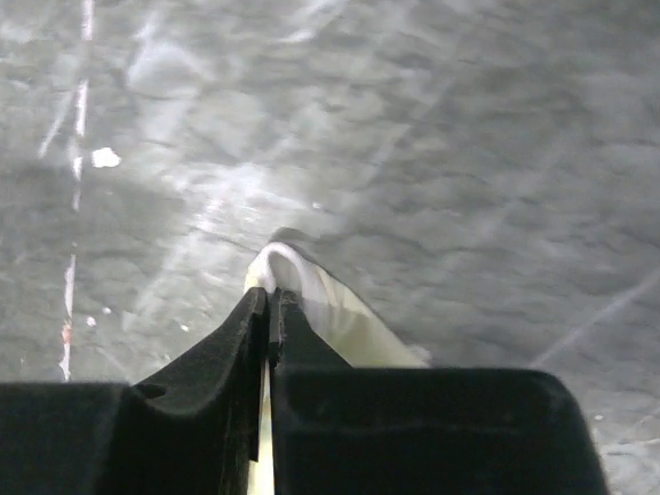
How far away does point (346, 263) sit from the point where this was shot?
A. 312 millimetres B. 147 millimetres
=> B.
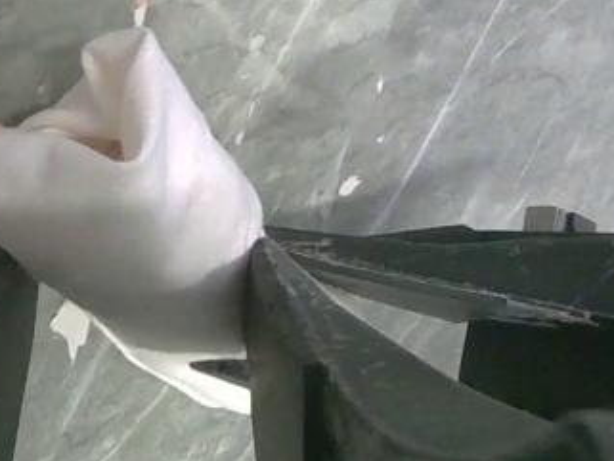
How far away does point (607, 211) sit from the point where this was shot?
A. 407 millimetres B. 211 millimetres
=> A.
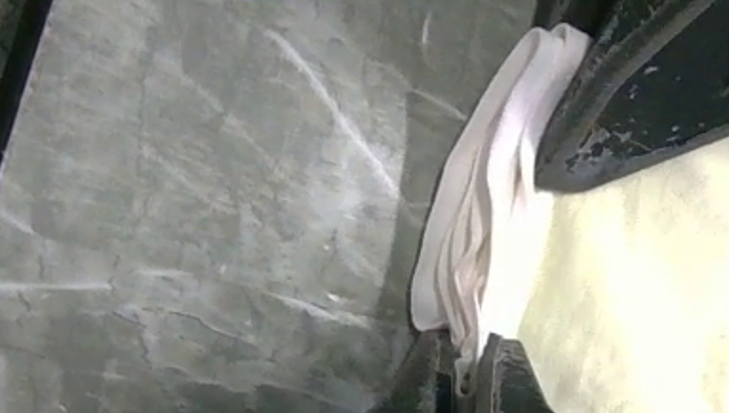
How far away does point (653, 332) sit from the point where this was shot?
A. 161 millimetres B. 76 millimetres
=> A.
